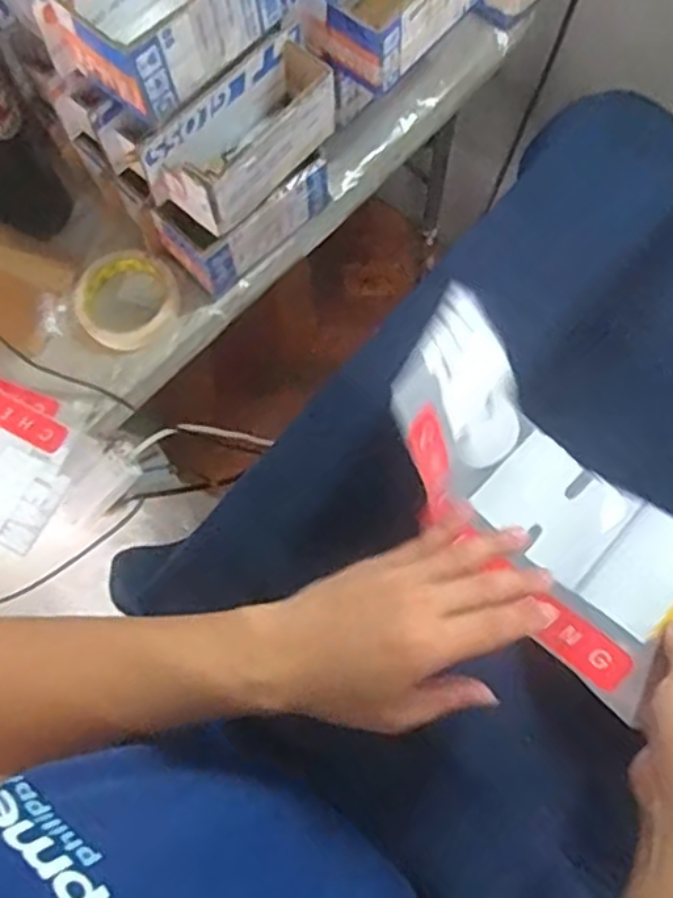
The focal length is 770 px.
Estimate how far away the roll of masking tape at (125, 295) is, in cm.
73.5
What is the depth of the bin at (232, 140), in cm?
66.3
